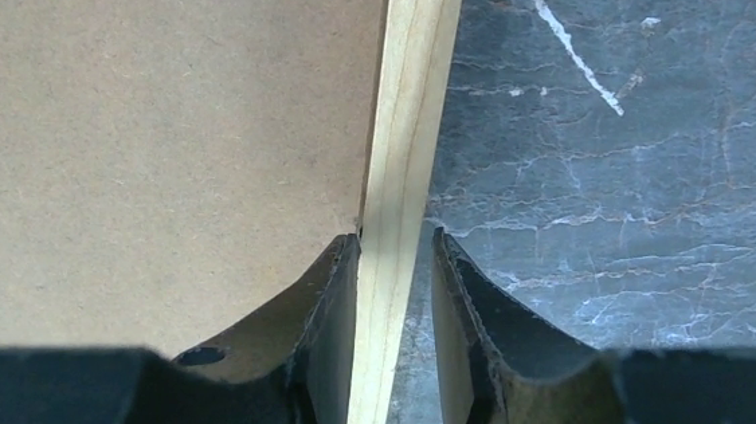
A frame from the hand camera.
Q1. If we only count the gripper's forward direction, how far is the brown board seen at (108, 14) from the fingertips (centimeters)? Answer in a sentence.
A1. Moving straight along its axis, the tool tip reaches the level of the brown board seen at (108, 14) after 3.4 cm.

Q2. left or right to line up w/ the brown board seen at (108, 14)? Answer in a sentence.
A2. To line up with the brown board seen at (108, 14), the gripper must shift left.

